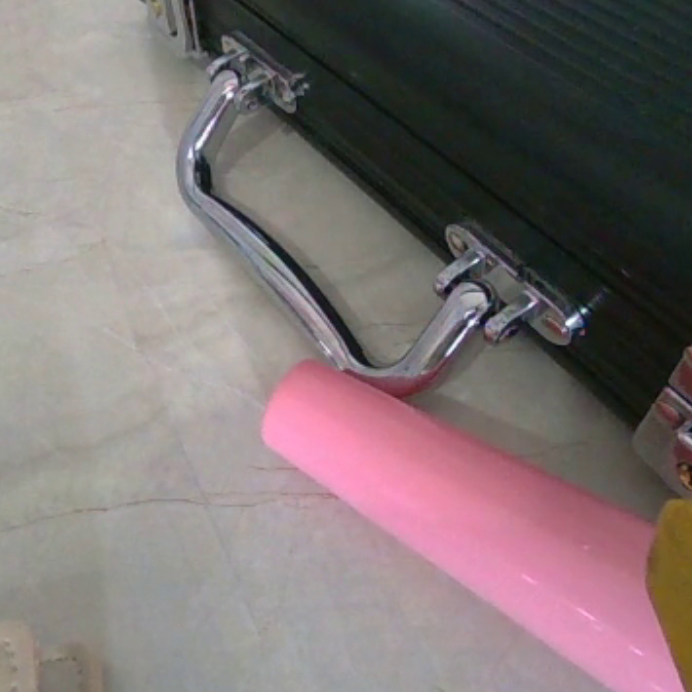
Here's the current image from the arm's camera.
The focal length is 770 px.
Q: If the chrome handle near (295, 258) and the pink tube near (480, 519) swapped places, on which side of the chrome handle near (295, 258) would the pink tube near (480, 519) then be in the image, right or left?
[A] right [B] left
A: [B] left
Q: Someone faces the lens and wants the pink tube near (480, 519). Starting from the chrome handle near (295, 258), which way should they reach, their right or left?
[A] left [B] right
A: [A] left
